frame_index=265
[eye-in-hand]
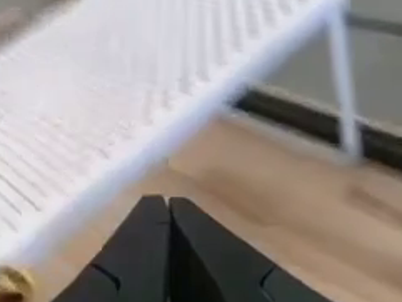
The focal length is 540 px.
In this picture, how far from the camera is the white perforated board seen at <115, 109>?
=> 330 millimetres
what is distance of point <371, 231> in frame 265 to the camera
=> 417 millimetres
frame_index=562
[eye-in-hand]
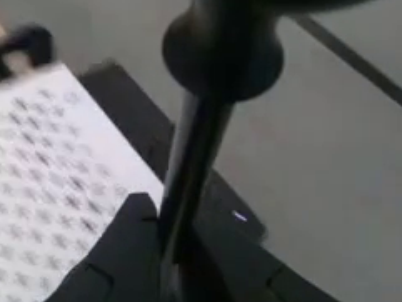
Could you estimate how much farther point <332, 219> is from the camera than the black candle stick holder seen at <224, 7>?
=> 1471 millimetres
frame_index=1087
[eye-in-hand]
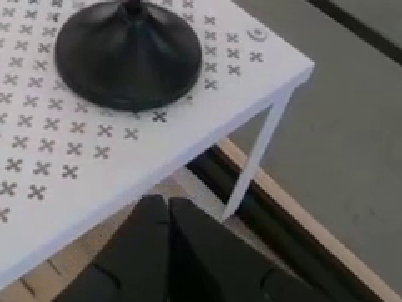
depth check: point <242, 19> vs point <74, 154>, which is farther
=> point <242, 19>
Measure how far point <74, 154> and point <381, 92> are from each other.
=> 1665 millimetres
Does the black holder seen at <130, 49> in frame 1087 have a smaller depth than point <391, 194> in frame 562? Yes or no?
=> yes
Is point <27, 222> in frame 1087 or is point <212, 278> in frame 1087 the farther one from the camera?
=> point <27, 222> in frame 1087
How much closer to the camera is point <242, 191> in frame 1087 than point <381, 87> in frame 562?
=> 1549 millimetres
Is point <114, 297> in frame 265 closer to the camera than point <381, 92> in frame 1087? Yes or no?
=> yes
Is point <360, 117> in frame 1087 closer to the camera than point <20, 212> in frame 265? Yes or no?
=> no
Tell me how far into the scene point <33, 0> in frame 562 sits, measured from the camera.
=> 1931 millimetres
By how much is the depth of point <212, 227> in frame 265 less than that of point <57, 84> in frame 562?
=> 224 millimetres
